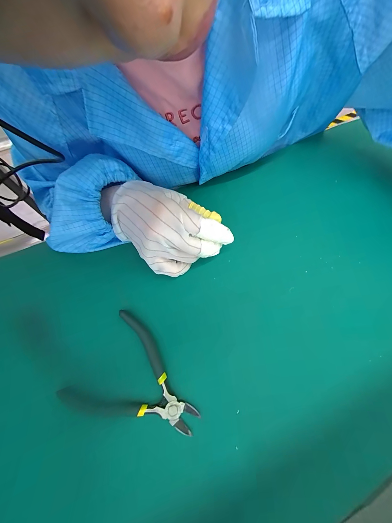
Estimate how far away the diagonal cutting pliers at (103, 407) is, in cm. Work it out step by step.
Edge pixels: (57, 392), (200, 416)
Actual size parallel to the image plane ≈ 13.3 cm
Apparent size = sqrt((200 - 57)^2 + (416 - 392)^2) = 145 px
Focal length ≈ 210 px
Distance from the camera = focal length * actual size / apparent size = 210 * 13.3 / 145 = 19.3 cm
